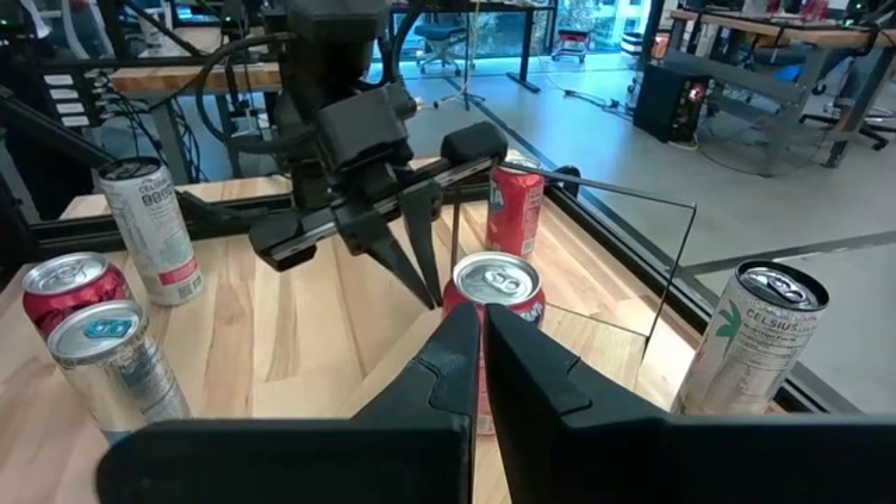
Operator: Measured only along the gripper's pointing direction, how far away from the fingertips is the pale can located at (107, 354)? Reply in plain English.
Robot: Only counting the approach direction, the pale can located at (107, 354) is forward of the fingertip plane by 0.140 m.
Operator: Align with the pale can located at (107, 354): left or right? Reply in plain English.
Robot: In the photo, the pale can located at (107, 354) is found to the left of the gripper.
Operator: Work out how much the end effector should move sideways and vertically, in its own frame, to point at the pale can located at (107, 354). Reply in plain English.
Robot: The in-plane displacement from the gripper axis to the pale can located at (107, 354) amounts to 0.215 m to the left and 0.100 m down.
